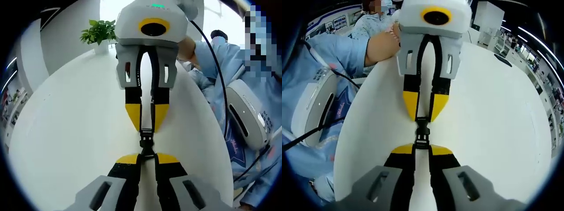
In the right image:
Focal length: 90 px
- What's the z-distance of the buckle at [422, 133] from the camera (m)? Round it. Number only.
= 0.13
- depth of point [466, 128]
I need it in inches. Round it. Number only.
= 6
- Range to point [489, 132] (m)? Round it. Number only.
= 0.14
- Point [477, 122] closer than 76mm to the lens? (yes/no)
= No
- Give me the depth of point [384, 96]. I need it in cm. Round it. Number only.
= 17
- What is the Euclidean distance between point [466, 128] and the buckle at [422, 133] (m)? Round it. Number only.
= 0.08
